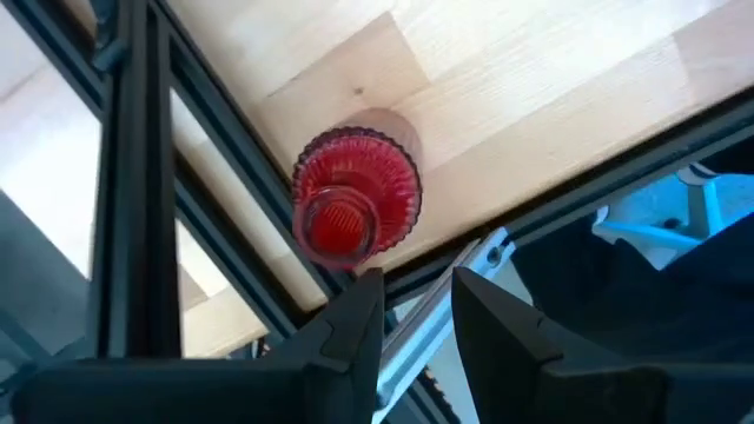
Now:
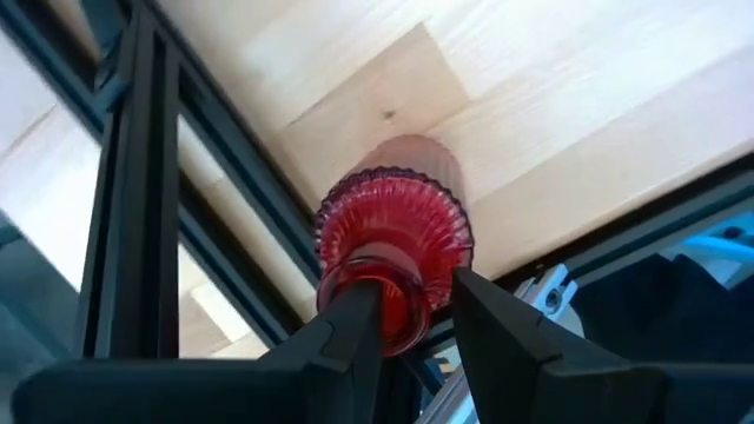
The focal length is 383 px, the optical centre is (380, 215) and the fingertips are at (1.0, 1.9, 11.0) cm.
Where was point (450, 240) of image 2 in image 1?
[404, 191]
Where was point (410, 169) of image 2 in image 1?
[372, 129]
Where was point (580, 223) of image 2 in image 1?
[518, 191]
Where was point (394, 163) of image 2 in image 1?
[359, 124]
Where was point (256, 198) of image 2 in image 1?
[238, 163]
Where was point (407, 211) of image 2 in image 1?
[369, 162]
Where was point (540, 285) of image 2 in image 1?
[483, 244]
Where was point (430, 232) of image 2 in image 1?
[388, 182]
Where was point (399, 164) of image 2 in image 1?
[364, 125]
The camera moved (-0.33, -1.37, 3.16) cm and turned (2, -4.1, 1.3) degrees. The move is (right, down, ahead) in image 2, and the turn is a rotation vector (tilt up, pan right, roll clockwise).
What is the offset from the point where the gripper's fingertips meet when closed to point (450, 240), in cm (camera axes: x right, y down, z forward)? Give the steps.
Match in image 1: (404, 191)
Lens distortion: small
Corrected for the turn = (404, 191) rotated by (-2, 4.1, -1.3) degrees = (431, 203)
Shift in y = 203 - 240 = -37 px
Pixels from centre = 203 - 215 = -12 px
Depth = (focal length × move down - pixels from centre × move ahead) / shift = (383 × (-1.37) - (-12) × 3.16) / (-37) = (-524.71 - (-37.92)) / (-37) = -486.79 / (-37) = 13.2 cm
Right of the camera = (x - centre x) × depth / focal length = (450 - 380) × 13.2 / 383 = 2.4 cm
Down from the camera = (y - centre y) × depth / focal length = (240 - 215) × 13.2 / 383 = 0.9 cm
Offset = (right, down, depth) - fingertips = (2.4, 0.9, 13.2) - (1.0, 1.9, 11.0) = (1.4, -1.0, 2.2) cm
Between the fingers? no
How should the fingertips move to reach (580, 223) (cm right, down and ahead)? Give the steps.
Match in image 1: (518, 191)
Lens distortion: small
Corrected for the turn = (518, 191) rotated by (-2, 4.1, -1.3) degrees = (549, 200)
Shift in x = 549 - 580 = -31 px
Pixels from centre = 549 - 380 = 169 px
Depth = (focal length × move right - pixels from centre × move ahead) / shift = (383 × (-0.33) - 169 × 3.16) / (-31) = (-126.39 - 534.04) / (-31) = -660.43 / (-31) = 21.3 cm
Right of the camera = (x - centre x) × depth / focal length = (580 - 380) × 21.3 / 383 = 11.1 cm
Down from the camera = (y - centre y) × depth / focal length = (223 - 215) × 21.3 / 383 = 0.4 cm
Offset = (right, down, depth) - fingertips = (11.1, 0.4, 21.3) - (1.0, 1.9, 11.0) = (10.1, -1.5, 10.3) cm
Between the fingers? no
